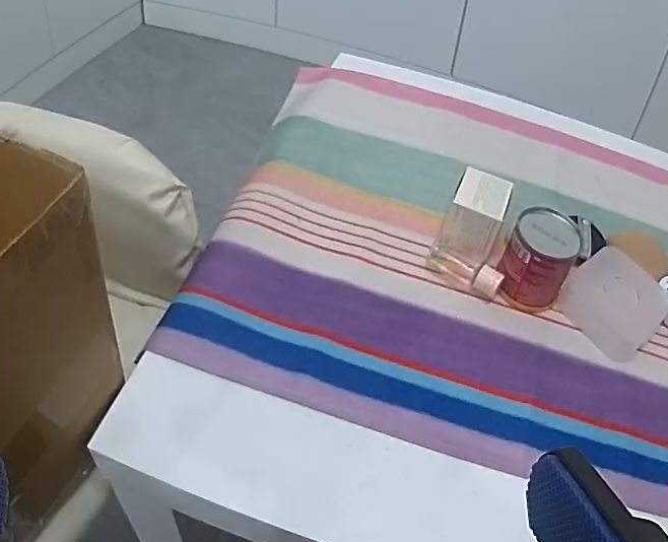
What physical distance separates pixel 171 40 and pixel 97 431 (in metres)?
1.48

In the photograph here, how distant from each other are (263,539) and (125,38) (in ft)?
5.21

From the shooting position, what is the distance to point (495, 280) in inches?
18.36

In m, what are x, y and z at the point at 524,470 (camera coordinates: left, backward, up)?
(-0.128, -0.385, -0.130)

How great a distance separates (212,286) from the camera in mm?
454

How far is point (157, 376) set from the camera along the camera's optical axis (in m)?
0.40

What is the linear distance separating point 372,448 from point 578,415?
0.508ft

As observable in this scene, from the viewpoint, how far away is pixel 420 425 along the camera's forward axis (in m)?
0.40

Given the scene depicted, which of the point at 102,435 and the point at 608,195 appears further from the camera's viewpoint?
the point at 608,195

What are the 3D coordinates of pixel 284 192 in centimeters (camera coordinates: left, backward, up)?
(4.2, -53.3, 6.8)

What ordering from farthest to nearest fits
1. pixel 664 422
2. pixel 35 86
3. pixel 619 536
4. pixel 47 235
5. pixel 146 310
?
pixel 35 86 > pixel 146 310 > pixel 664 422 > pixel 47 235 > pixel 619 536

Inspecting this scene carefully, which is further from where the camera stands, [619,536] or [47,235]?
[47,235]

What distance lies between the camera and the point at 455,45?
1.39m

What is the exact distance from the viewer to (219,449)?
373 millimetres

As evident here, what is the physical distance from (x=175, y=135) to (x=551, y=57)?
0.87 metres

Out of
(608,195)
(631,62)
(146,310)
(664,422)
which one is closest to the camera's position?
(664,422)

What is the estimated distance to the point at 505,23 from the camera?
1303mm

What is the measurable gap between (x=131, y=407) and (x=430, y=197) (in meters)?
0.32

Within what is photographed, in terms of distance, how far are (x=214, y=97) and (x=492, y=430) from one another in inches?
47.80

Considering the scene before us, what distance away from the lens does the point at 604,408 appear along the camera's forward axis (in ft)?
1.39

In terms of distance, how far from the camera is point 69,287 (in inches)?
11.46

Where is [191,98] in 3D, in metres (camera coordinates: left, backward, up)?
(0.334, -1.421, 0.412)

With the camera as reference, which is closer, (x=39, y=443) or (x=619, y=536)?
(x=619, y=536)
